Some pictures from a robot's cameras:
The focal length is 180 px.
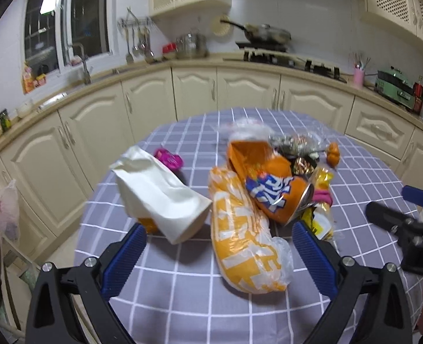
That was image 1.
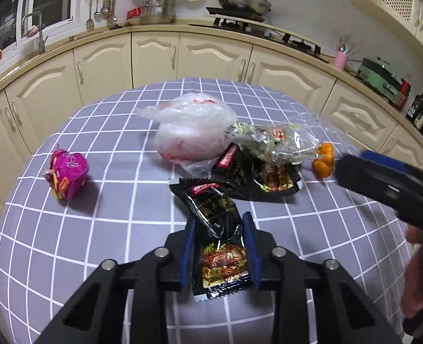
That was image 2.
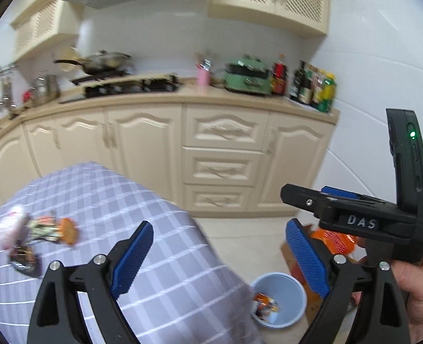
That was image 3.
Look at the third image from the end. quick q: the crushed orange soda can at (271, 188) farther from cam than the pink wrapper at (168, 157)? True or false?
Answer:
false
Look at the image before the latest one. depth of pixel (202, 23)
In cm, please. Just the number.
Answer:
104.1
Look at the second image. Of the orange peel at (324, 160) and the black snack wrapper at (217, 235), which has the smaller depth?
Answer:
black snack wrapper
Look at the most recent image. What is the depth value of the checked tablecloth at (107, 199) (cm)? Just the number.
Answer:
28.4
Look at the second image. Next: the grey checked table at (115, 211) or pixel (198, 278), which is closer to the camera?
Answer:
pixel (198, 278)
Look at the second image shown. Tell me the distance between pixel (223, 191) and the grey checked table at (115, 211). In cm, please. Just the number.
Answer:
8.8
